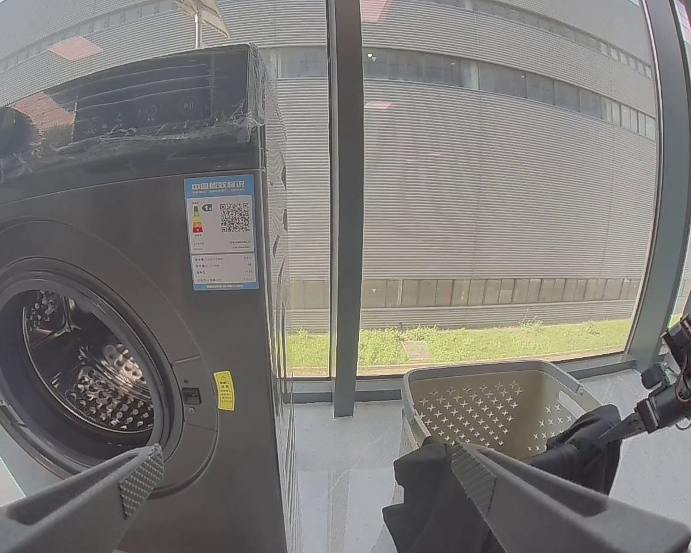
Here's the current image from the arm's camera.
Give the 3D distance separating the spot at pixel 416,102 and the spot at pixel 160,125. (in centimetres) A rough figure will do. roughly 80 cm
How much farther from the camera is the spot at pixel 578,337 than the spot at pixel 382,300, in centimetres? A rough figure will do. roughly 17 cm
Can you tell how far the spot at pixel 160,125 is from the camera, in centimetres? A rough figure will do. roughly 23 cm
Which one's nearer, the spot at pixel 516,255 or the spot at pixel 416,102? the spot at pixel 416,102
